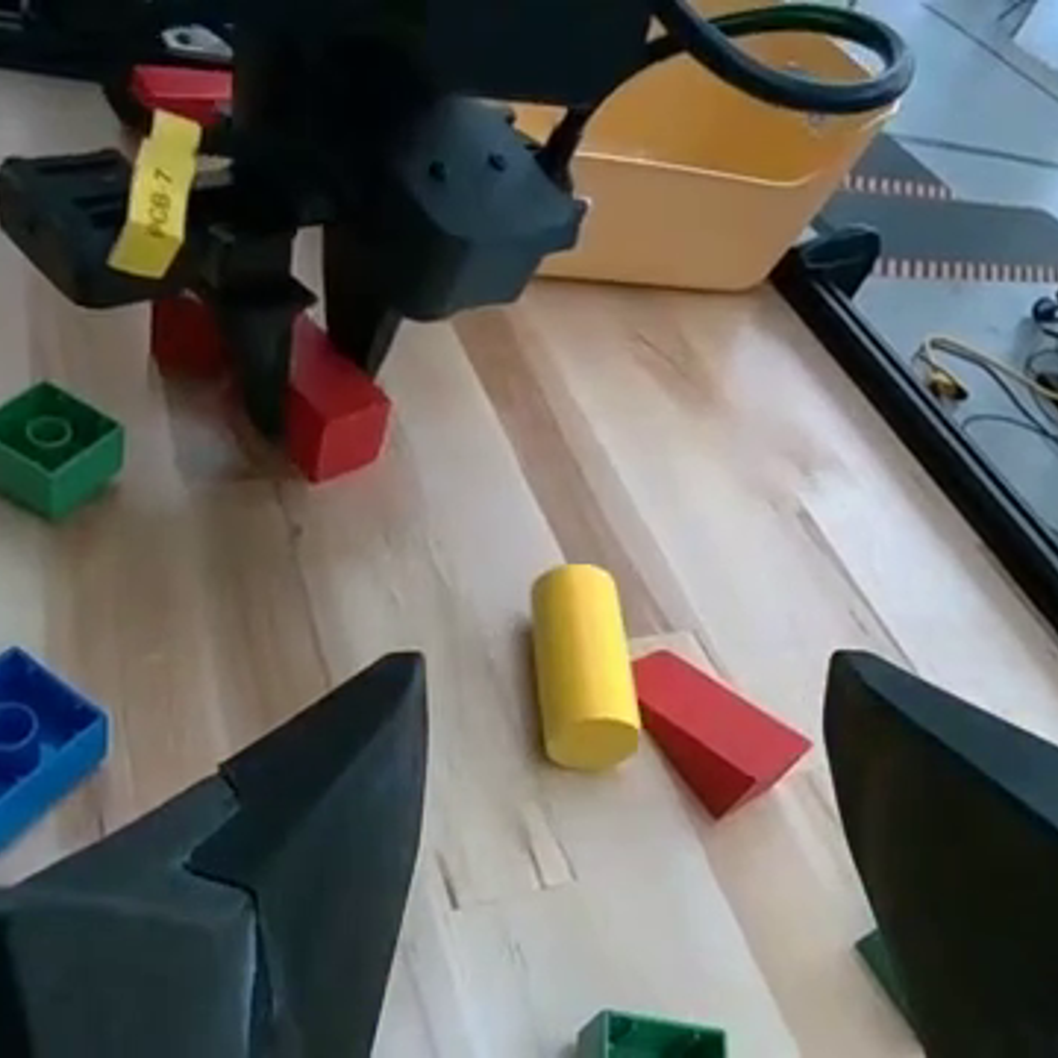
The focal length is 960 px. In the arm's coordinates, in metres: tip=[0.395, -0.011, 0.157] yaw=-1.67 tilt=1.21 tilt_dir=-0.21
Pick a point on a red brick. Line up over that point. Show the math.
Red brick: at (330, 415)
Going straight down, the gripper lands: below the image
Offset right in the image ≈ -0.049 m
Offset up in the image ≈ 0.200 m
Image right, in the arm's axes = (cos(yaw), sin(yaw)) = (cos(-1.67), sin(-1.67)) = (-0.099, -0.995)
Image up, in the arm's axes = (-sin(yaw), cos(yaw)) = (0.995, -0.099)
Move = offset right × image right + offset up × image up = -0.049 × (-0.099, -0.995) + 0.200 × (0.995, -0.099) = (0.204, 0.029) m
Target = tip + move = (0.395, -0.011) + (0.204, 0.029) = (0.599, 0.018) m
Distance to move = √(0.204² + 0.029²) = 0.206 m
Lined up before the move (within 0.02 m)? 0.206 ≥ 0.02, so no
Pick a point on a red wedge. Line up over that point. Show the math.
Red wedge: at (724, 724)
Going straight down, the gripper lands: below the image
Offset right in the image ≈ 0.093 m
Offset up in the image ≈ 0.117 m
Image right, in the arm's axes = (cos(yaw), sin(yaw)) = (cos(-1.67), sin(-1.67)) = (-0.099, -0.995)
Image up, in the arm's axes = (-sin(yaw), cos(yaw)) = (0.995, -0.099)
Move = offset right × image right + offset up × image up = 0.093 × (-0.099, -0.995) + 0.117 × (0.995, -0.099) = (0.107, -0.104) m
Target = tip + move = (0.395, -0.011) + (0.107, -0.104) = (0.502, -0.115) m
Distance to move = √(0.107² + (-0.104)²) = 0.149 m
Lined up before the move (within 0.02 m)? 0.149 ≥ 0.02, so no
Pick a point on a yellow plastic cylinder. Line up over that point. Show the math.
Yellow plastic cylinder: at (580, 668)
Going straight down, the gripper lands: below the image
Offset right in the image ≈ 0.041 m
Offset up in the image ≈ 0.118 m
Image right, in the arm's axes = (cos(yaw), sin(yaw)) = (cos(-1.67), sin(-1.67)) = (-0.099, -0.995)
Image up, in the arm's axes = (-sin(yaw), cos(yaw)) = (0.995, -0.099)
Move = offset right × image right + offset up × image up = 0.041 × (-0.099, -0.995) + 0.118 × (0.995, -0.099) = (0.113, -0.052) m
Target = tip + move = (0.395, -0.011) + (0.113, -0.052) = (0.508, -0.063) m
Distance to move = √(0.113² + (-0.052)²) = 0.124 m
Lined up before the move (within 0.02 m)? 0.124 ≥ 0.02, so no
